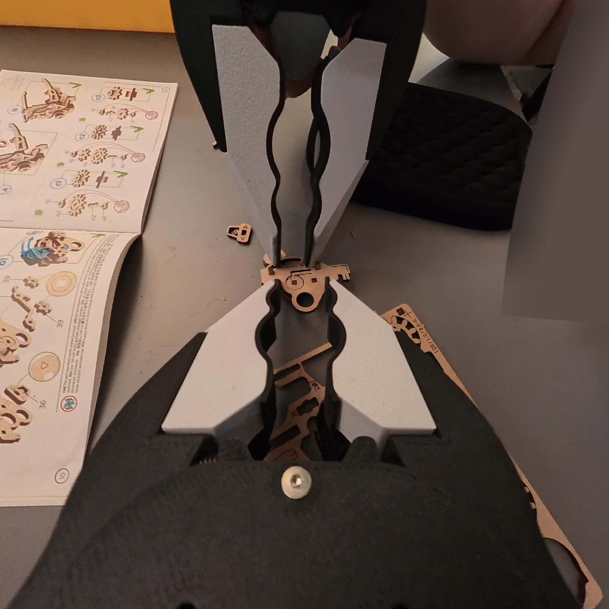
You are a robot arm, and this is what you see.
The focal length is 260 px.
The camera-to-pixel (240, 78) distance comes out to 4.1 inches.
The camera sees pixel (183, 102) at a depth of 8.6 inches.
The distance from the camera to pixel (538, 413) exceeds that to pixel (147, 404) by 3.3 inches.
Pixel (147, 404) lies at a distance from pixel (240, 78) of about 4.9 inches.
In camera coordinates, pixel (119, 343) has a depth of 5.8 inches.
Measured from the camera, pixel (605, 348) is 6.7 inches away.
